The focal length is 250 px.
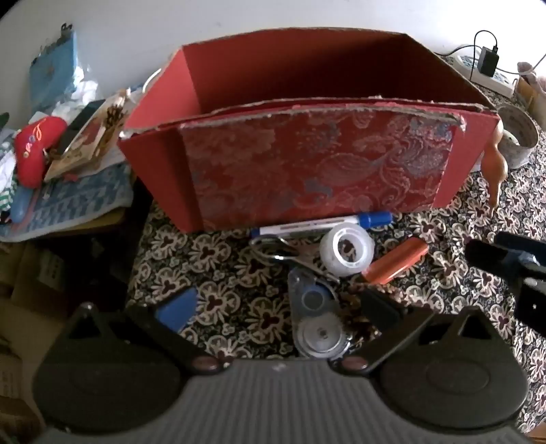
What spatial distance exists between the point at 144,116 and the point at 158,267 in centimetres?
14.3

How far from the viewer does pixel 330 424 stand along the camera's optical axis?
0.128 feet

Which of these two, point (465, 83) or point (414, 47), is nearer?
point (465, 83)

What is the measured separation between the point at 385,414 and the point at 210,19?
26.41 inches

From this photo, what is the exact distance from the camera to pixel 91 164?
335mm

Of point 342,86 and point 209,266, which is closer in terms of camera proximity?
point 209,266

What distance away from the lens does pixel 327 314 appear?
0.617 ft

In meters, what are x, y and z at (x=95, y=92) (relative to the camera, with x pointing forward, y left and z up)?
(0.487, 0.518, 0.377)

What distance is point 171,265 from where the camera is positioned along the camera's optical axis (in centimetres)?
22.8

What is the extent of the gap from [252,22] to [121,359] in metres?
0.637

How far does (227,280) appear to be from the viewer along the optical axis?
21.7 centimetres

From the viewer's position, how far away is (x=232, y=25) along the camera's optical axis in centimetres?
44.2

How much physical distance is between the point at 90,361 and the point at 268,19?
2.104 feet

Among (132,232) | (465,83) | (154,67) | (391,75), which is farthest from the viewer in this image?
(154,67)

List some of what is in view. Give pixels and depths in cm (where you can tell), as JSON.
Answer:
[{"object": "clear correction tape dispenser", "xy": [316, 318]}, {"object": "patterned table", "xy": [239, 266], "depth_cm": 22.3}]

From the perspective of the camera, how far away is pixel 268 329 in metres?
0.193

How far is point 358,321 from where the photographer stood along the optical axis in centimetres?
18.1

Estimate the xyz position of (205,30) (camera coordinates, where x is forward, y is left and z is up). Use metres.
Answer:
(0.444, 0.177, 0.464)
